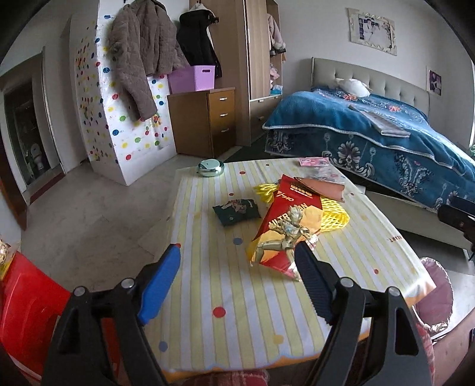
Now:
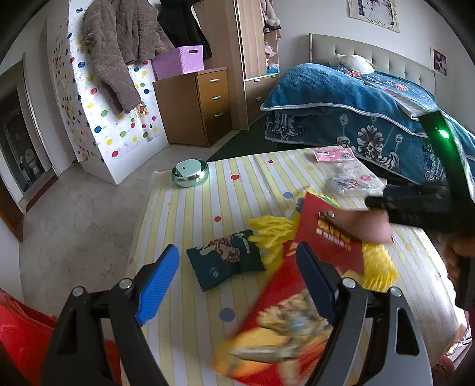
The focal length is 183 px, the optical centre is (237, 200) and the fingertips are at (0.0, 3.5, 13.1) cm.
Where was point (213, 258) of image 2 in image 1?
[230, 210]
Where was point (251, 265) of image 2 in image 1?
[252, 215]
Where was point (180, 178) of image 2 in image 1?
[204, 170]
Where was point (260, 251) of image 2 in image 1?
[258, 208]
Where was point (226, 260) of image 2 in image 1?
[238, 212]
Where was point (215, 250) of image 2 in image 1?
[231, 206]
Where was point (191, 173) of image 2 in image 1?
[213, 167]
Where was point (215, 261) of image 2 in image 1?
[231, 212]
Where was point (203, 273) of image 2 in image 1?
[223, 217]
